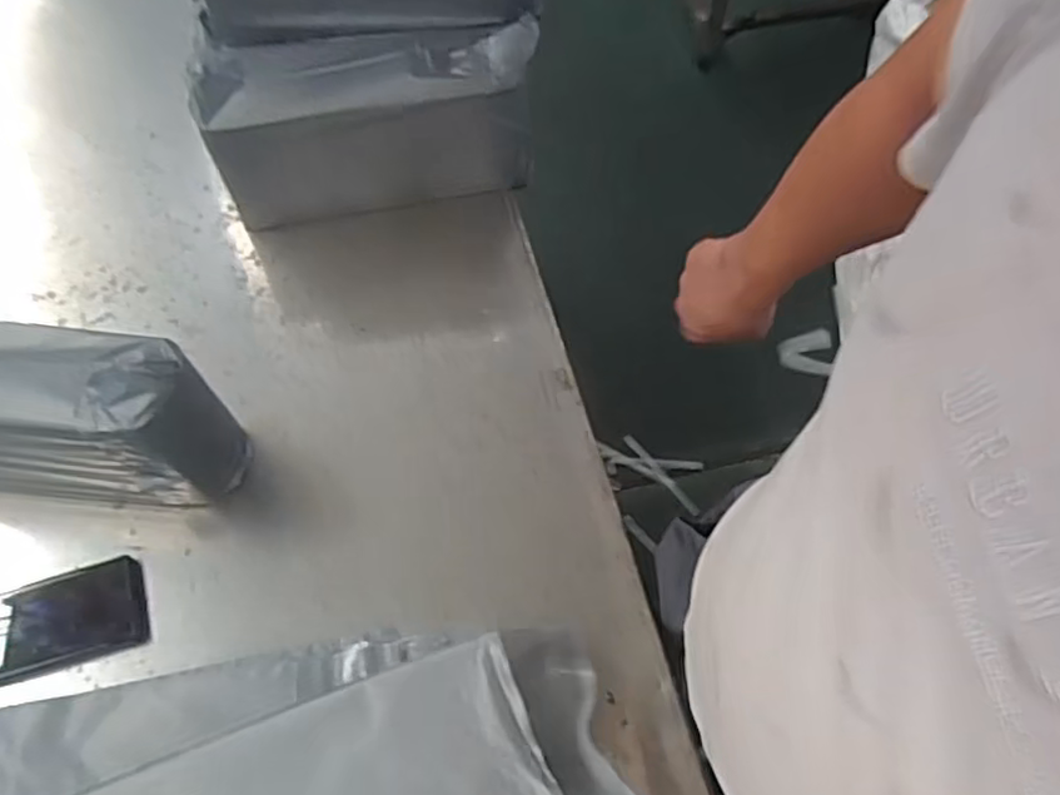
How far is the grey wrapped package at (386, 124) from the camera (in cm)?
78.0
